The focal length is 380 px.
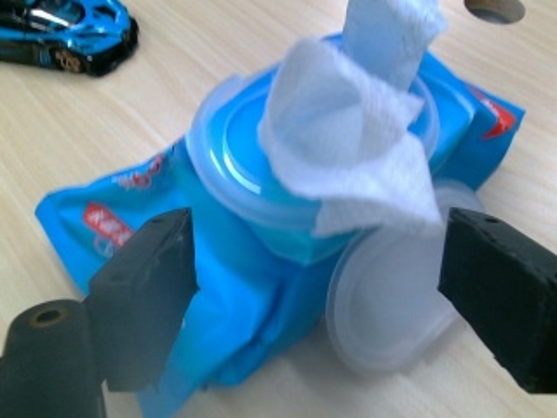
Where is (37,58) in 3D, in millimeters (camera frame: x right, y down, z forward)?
(-170, -107, 269)

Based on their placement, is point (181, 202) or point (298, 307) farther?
point (181, 202)

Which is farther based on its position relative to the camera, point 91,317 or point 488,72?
point 488,72

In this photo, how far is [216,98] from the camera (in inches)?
5.89

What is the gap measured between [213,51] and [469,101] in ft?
0.641

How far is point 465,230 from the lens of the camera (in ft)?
0.287

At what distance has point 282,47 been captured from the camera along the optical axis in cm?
28.6

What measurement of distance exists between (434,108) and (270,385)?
0.139 m

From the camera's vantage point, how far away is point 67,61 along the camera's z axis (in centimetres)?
26.6

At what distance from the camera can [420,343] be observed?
0.151m

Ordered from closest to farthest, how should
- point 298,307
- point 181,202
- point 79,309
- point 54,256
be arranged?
point 79,309 < point 298,307 < point 181,202 < point 54,256

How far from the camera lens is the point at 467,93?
0.164 metres

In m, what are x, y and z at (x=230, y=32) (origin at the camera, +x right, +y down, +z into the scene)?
(-0.037, -0.139, 0.296)

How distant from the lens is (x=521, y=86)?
0.264 m

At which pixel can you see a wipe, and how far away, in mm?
[361,131], 115 mm

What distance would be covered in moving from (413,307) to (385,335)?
1.6cm

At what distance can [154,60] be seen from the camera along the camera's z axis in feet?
0.921

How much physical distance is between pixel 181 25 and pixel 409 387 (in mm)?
295
